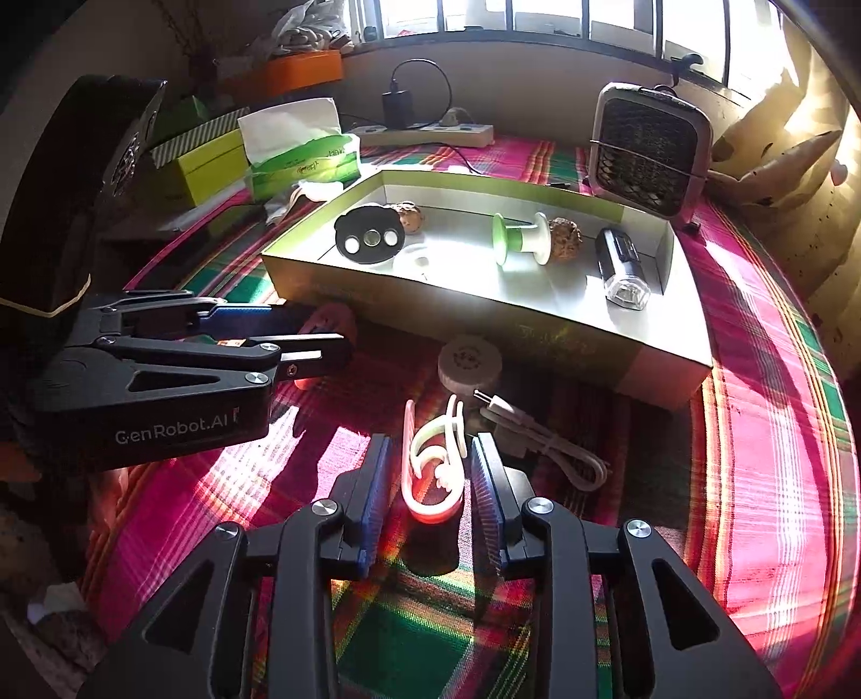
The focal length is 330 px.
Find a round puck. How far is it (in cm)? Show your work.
Location: (468, 366)
Edge pixels: (441, 349), (495, 383)
Span in the image = √((495 − 441)² + (383 − 349)²) = 64 px
Real span ≈ 2.7 cm
Depth = focal length × real span ÷ span in the image = 330 × 2.7 ÷ 64 = 13.9 cm
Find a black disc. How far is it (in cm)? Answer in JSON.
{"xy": [369, 240], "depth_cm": 19.6}
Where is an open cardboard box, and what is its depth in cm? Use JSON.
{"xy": [538, 328], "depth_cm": 12.8}
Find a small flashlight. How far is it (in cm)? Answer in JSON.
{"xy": [622, 269], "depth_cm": 16.4}
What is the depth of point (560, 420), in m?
0.133
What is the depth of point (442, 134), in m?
0.410
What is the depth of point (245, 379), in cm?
8.2
